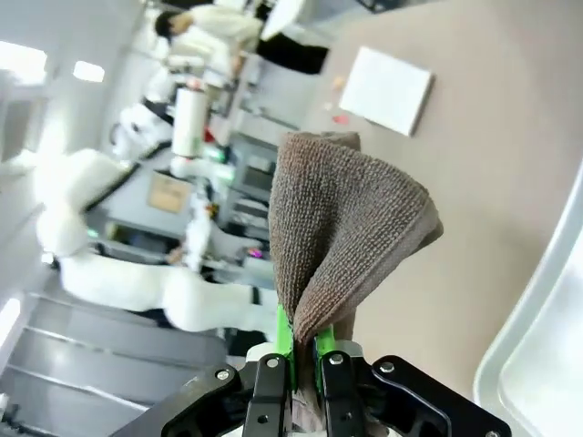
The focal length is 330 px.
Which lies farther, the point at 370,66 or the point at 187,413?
the point at 370,66

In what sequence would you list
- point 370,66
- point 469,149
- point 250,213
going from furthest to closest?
point 250,213, point 370,66, point 469,149

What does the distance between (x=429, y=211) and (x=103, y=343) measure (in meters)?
3.80

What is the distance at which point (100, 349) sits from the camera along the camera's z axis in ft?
9.69

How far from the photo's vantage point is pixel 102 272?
63.8 cm

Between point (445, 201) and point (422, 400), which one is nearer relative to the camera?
point (422, 400)

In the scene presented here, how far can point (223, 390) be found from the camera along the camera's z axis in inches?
3.59

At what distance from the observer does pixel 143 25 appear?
4384 mm

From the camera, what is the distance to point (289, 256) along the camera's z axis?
12.6 centimetres

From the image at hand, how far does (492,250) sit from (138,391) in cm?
347.5

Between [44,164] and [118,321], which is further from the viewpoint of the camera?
[118,321]

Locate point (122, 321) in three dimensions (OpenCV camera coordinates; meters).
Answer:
(-1.971, 1.130, 3.424)

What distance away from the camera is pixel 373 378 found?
0.306 feet

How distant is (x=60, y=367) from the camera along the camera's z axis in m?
2.48

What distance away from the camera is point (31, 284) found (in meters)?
2.99

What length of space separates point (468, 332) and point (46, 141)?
12.601 ft

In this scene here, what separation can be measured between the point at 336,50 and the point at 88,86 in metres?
4.02

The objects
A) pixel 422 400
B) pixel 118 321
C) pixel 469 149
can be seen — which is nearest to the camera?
pixel 422 400

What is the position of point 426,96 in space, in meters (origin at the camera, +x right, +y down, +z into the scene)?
(0.205, -0.195, 0.456)

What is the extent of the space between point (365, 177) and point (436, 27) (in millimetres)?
501

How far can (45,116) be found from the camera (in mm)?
2558

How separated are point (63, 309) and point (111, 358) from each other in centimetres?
83.1

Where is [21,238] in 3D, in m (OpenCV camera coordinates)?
(-2.849, 0.142, 2.682)
